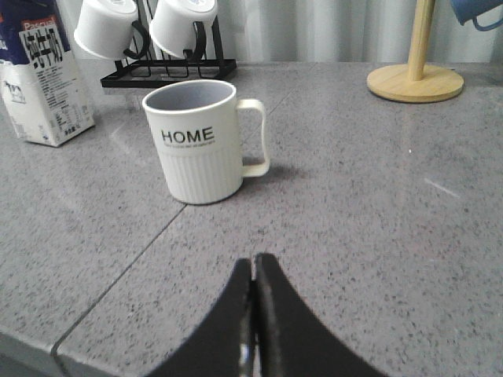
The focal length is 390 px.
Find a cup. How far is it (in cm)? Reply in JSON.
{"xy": [191, 114], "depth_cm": 31.1}
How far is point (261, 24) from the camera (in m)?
0.740
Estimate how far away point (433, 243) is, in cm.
29.5
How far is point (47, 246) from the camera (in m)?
0.338
